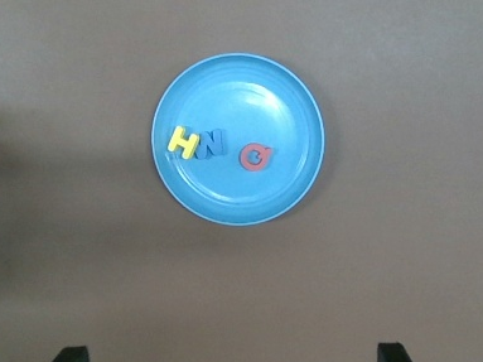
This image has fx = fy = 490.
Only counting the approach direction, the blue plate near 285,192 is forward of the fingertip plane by 16.4 in.
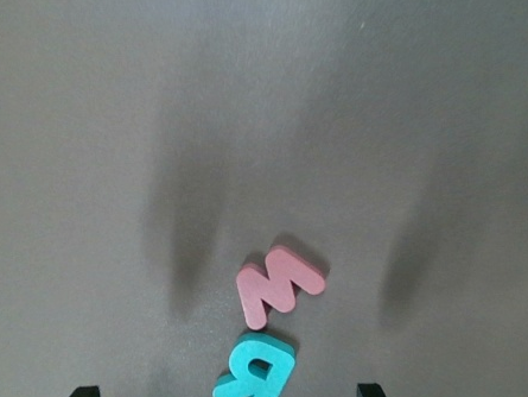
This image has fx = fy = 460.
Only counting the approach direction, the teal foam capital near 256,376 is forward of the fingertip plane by 0.9 in.
